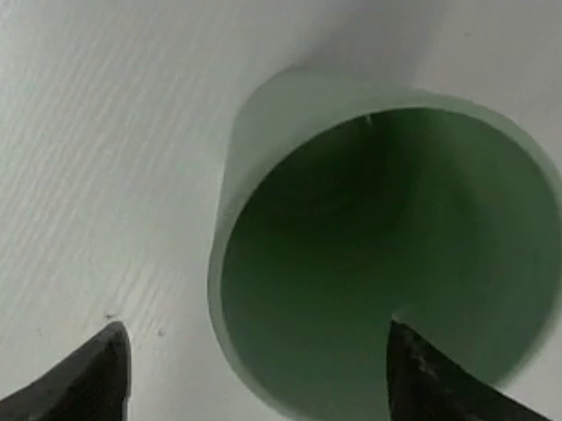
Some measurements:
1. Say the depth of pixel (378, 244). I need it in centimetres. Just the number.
25.6
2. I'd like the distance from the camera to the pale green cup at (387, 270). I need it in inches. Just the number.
9.5
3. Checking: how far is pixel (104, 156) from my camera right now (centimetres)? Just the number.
27.4
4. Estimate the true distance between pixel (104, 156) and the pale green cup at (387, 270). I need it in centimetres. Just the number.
11.5
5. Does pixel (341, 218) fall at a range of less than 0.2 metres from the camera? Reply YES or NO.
NO
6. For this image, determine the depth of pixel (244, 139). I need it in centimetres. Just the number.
22.6
